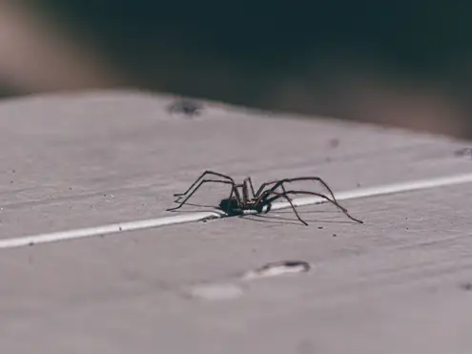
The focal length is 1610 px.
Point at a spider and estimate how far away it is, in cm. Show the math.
Pixel: (255, 197)
Endpoints: (174, 194), (361, 222)
Span in the image = sqrt((361 - 174)^2 + (222 - 194)^2) = 189 px
Real span ≈ 4.5 cm
Depth = focal length * real span / span in the image = 1610 * 4.5 / 189 = 38.3 cm
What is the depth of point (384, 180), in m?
0.40
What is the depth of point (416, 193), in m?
0.39
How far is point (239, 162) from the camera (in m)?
0.43
